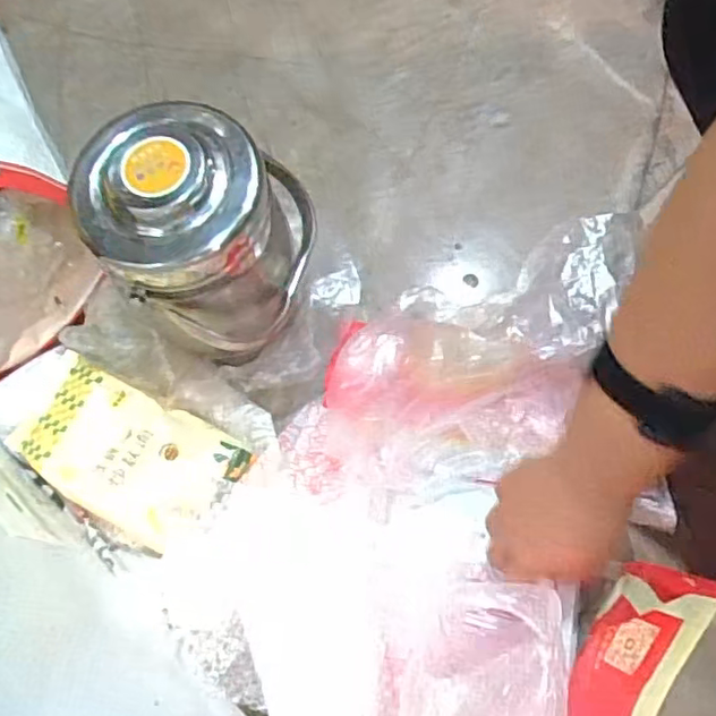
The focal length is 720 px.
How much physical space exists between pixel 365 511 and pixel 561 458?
0.22 m

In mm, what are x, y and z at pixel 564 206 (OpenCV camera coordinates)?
(211, -154, 737)

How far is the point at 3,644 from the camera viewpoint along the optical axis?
1.723 feet

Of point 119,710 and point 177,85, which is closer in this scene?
point 119,710

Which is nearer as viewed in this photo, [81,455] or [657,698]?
[657,698]

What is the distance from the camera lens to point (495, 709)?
1.303 feet

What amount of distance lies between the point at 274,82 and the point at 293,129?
68 mm

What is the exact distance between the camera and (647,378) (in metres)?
0.38

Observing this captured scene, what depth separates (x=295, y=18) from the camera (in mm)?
820

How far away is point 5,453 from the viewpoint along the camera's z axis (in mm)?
620

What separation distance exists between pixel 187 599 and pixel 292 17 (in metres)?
0.63

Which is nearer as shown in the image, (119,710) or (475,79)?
(119,710)

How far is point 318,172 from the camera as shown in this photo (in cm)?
75.7

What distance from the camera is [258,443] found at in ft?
2.05

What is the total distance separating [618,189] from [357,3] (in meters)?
0.37

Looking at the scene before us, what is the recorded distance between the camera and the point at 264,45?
2.668ft

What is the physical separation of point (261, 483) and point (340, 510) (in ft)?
0.24

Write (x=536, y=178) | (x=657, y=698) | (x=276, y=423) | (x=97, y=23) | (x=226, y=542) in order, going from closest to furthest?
(x=657, y=698) < (x=226, y=542) < (x=276, y=423) < (x=536, y=178) < (x=97, y=23)

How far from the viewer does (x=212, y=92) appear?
2.602 feet

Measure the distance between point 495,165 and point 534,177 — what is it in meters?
0.04

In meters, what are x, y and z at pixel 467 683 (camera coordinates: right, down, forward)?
(0.061, 0.183, 0.405)

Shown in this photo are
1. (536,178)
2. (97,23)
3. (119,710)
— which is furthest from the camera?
(97,23)

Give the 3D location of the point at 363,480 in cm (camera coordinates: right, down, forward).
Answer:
(0.4, 10.6, 62.5)
